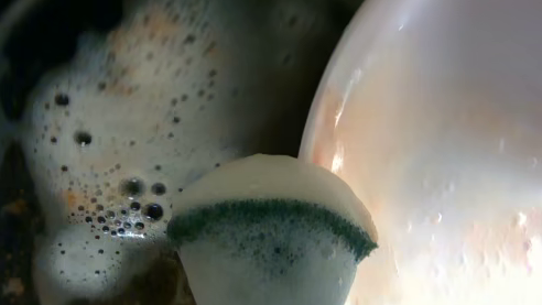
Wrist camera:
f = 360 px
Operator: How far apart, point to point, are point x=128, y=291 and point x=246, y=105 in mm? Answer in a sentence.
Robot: Going straight from point x=128, y=291 to point x=246, y=105 covers 78 mm.
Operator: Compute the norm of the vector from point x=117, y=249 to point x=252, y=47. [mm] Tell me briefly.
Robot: Straight-line distance, point x=117, y=249 to point x=252, y=47: 85 mm.
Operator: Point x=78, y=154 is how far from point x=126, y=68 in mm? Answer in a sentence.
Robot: distance from point x=126, y=68 to point x=78, y=154 is roughly 33 mm
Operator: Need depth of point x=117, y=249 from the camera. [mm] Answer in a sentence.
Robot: The scene depth at point x=117, y=249 is 124 mm.
